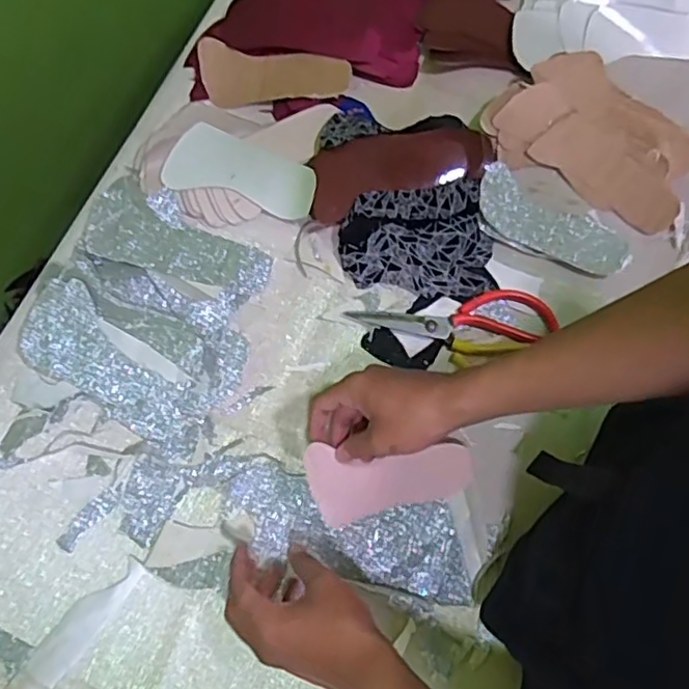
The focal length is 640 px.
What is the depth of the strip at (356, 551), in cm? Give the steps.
Edges: (223, 499), (464, 561)
Actual size ~ 23.1 cm
Size in the image = sqrt((464 - 223)**2 + (561 - 499)**2) = 249 px
Distance from the camera = focal length * actual size / size in the image = 640 * 23.1 / 249 = 59.4 cm
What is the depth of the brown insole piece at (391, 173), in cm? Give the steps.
Edges: (311, 206), (491, 143)
Actual size ~ 20.0 cm
Size in the image = sqrt((491 - 311)**2 + (206 - 143)**2) = 191 px
Distance from the camera = focal length * actual size / size in the image = 640 * 20.0 / 191 = 67.0 cm
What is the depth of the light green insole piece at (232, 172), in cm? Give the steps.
Edges: (170, 152), (315, 190)
Actual size ~ 15.6 cm
Size in the image = sqrt((315 - 170)**2 + (190 - 152)**2) = 150 px
Distance from the camera = focal length * actual size / size in the image = 640 * 15.6 / 150 = 66.6 cm
